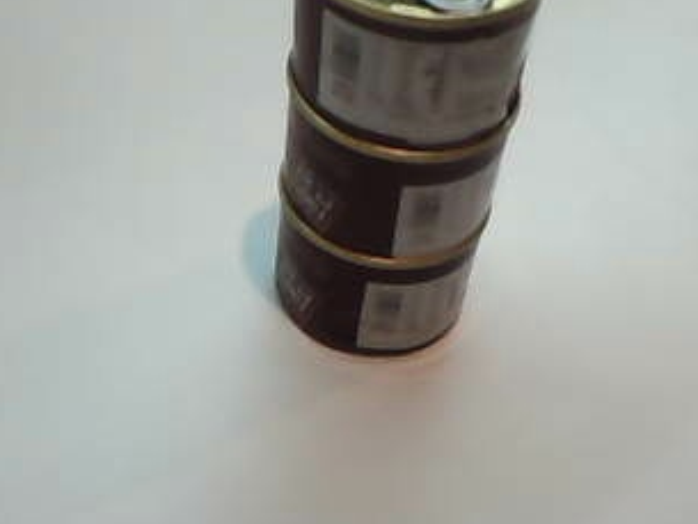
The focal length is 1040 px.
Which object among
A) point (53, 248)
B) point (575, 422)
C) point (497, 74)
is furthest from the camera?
point (53, 248)

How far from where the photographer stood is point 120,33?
35.5 centimetres

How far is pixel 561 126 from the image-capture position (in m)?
0.346

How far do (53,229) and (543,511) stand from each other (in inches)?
5.91

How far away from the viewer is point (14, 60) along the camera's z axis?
339mm

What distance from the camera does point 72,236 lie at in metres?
0.289

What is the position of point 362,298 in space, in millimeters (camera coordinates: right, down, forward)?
(3, 9, 256)

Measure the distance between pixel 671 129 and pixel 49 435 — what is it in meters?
0.226

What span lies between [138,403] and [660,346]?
0.139 meters

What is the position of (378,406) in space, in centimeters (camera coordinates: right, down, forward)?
(0.7, 3.6, 26.0)

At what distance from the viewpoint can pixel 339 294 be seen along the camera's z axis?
257 mm

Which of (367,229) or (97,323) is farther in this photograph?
(97,323)

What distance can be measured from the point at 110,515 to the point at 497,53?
5.09 inches

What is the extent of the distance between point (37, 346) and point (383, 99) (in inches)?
4.39

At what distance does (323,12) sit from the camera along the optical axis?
203 millimetres

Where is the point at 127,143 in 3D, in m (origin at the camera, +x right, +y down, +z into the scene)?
(-0.067, -0.036, 0.317)

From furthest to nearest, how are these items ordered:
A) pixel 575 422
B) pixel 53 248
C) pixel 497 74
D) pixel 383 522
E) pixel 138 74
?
pixel 138 74, pixel 53 248, pixel 575 422, pixel 383 522, pixel 497 74

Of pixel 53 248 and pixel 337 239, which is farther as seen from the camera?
pixel 53 248

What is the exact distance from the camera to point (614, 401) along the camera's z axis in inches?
10.54

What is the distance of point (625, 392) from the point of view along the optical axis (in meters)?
0.270

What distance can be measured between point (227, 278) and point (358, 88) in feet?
0.296

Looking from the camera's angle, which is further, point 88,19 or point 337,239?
point 88,19

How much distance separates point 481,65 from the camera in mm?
207
